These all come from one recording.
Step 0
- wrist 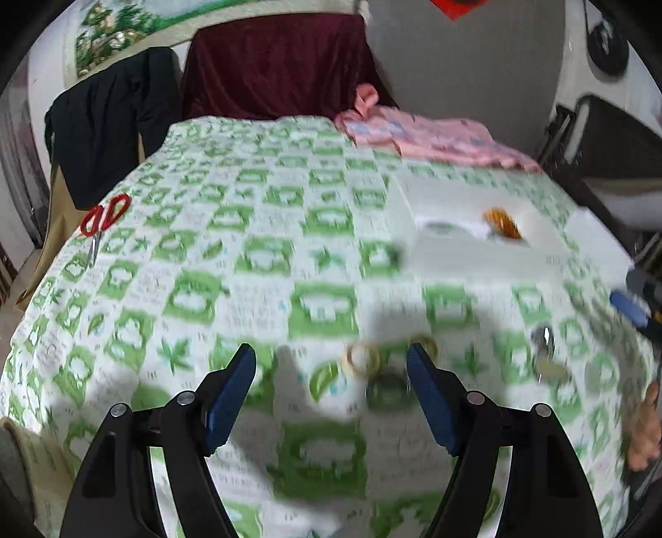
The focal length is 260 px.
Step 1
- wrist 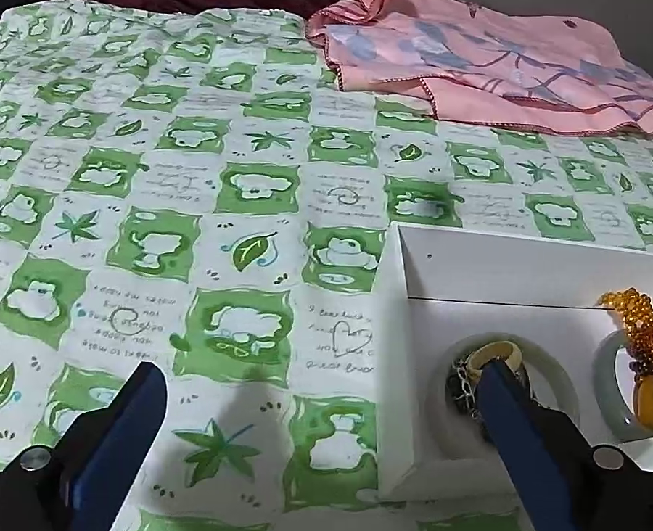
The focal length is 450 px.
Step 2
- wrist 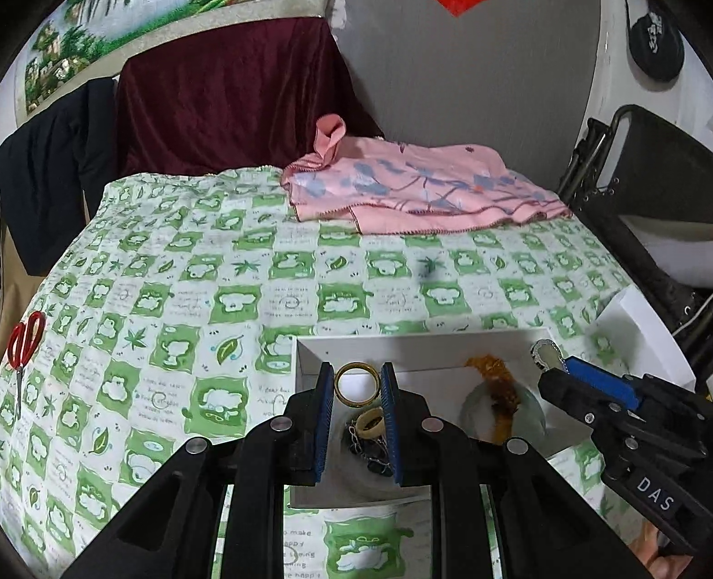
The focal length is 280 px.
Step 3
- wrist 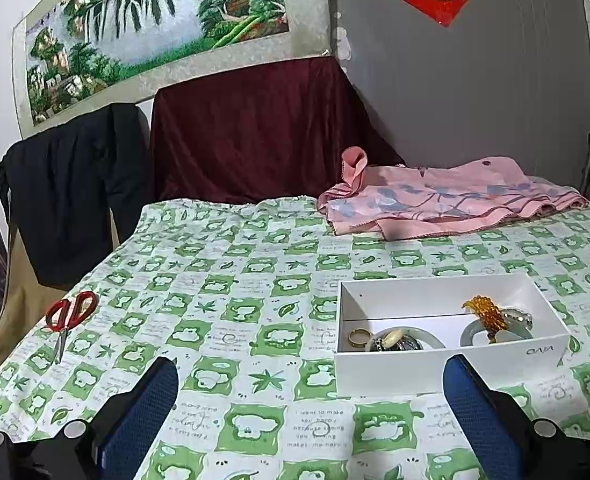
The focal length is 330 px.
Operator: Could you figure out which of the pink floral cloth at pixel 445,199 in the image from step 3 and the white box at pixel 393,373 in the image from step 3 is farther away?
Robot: the pink floral cloth
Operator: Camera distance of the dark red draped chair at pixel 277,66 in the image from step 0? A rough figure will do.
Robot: 0.41 m
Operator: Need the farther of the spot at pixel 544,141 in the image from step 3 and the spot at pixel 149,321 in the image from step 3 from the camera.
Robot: the spot at pixel 544,141 in the image from step 3
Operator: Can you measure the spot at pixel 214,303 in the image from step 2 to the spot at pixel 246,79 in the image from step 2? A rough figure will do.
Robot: 0.38 m
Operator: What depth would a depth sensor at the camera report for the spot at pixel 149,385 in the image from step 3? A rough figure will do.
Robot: 0.08 m
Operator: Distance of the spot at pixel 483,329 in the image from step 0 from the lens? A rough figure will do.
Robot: 0.16 m
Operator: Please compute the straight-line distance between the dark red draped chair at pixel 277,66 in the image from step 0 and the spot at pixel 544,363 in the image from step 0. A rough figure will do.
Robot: 0.68 m
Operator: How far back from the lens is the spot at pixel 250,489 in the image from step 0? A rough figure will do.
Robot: 0.09 m
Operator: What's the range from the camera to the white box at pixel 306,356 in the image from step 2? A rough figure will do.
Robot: 0.17 m
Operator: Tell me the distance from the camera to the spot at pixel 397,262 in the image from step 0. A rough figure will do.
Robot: 0.20 m
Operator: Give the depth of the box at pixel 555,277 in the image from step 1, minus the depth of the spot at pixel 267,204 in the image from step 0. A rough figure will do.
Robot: -0.06 m
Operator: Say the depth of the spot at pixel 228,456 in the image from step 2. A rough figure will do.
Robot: 0.07 m
